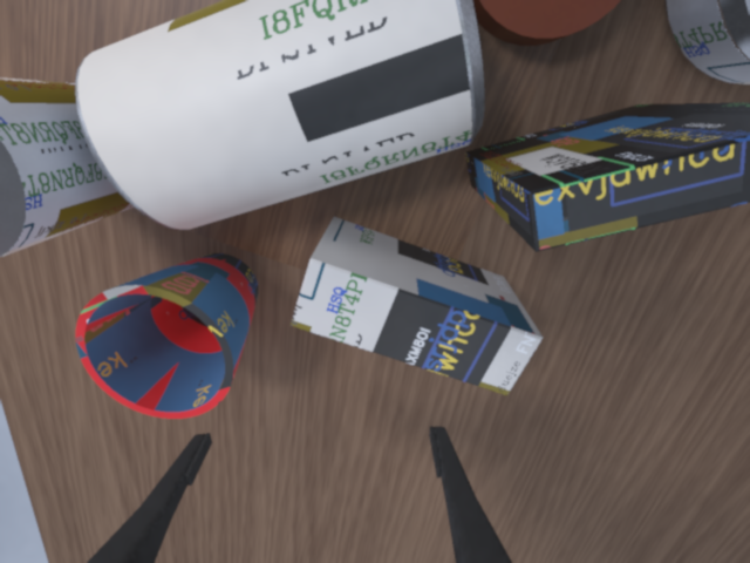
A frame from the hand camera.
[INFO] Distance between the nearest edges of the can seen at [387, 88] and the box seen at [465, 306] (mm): 18
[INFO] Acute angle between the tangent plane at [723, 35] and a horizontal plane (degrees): 89
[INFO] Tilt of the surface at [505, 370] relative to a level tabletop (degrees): 0
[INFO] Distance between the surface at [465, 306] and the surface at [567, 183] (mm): 66
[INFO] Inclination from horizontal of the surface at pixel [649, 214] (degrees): 0
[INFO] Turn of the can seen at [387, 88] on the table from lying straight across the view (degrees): 17
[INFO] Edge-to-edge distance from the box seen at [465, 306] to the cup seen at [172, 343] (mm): 23
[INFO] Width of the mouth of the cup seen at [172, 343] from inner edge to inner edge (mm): 53
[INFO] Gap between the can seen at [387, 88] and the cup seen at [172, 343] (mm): 17
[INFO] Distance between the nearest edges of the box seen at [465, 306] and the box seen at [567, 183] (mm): 36
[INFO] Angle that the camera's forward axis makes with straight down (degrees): 24
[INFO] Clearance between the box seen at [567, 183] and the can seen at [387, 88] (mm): 7
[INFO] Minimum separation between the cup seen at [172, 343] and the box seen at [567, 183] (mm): 106
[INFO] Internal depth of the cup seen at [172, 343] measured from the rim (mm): 62
